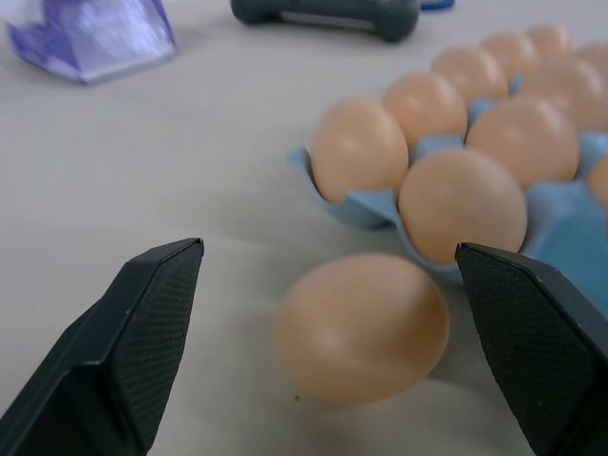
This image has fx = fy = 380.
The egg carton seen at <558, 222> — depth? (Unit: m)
0.125m
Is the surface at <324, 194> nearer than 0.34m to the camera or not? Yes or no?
yes
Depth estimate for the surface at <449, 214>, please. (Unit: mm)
121mm
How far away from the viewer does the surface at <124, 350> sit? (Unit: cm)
5.9cm
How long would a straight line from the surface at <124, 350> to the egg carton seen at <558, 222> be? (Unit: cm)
13.3cm
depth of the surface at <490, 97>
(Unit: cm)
19.8cm
